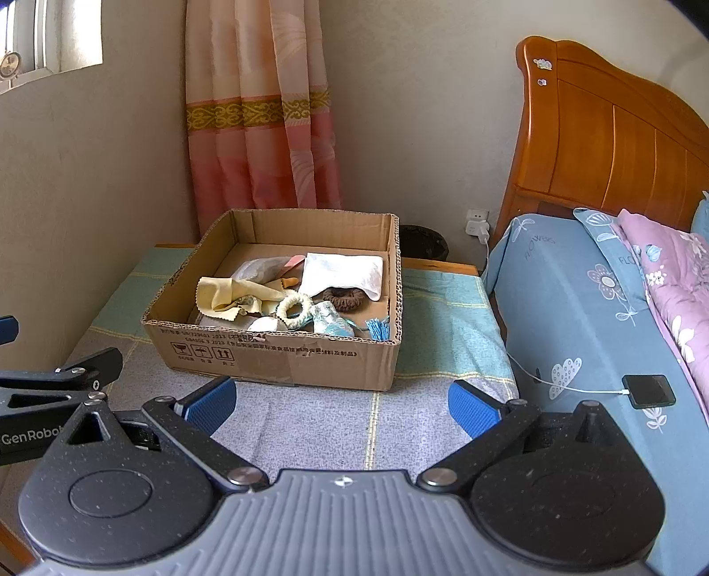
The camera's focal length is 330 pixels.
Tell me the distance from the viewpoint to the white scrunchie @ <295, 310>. 38.0 cm
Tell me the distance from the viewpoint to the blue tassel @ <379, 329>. 35.8 cm
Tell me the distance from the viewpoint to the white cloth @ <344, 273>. 42.7 cm
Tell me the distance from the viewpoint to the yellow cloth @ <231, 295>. 35.3 cm
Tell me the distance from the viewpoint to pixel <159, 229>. 58.8 cm
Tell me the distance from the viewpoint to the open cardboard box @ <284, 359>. 29.4 cm
